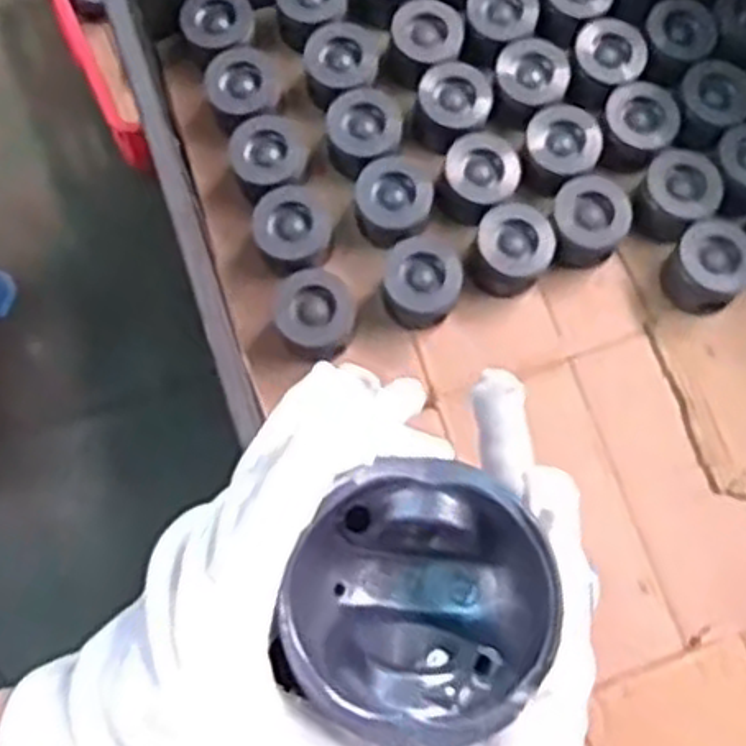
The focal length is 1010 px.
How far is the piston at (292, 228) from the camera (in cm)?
113.9
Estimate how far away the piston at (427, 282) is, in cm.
113.2
